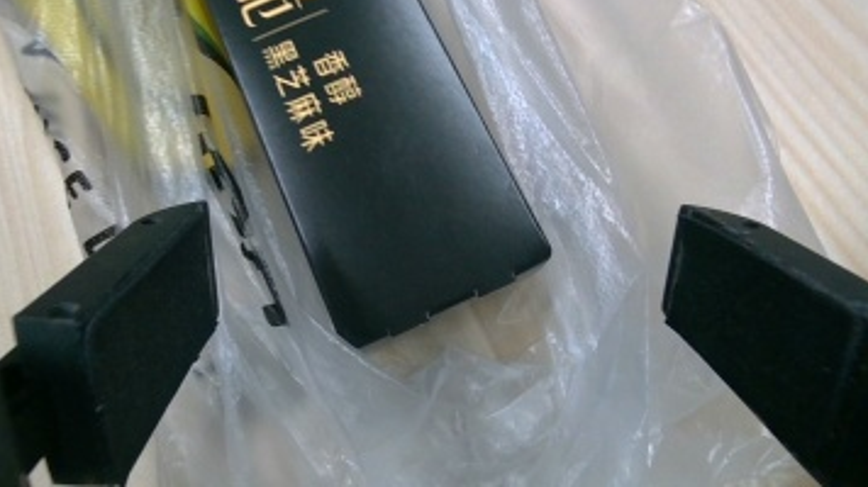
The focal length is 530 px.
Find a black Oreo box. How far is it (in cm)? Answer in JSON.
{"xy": [423, 237], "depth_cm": 13.1}
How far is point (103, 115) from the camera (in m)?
0.155
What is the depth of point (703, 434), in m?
0.158
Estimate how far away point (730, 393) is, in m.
0.160
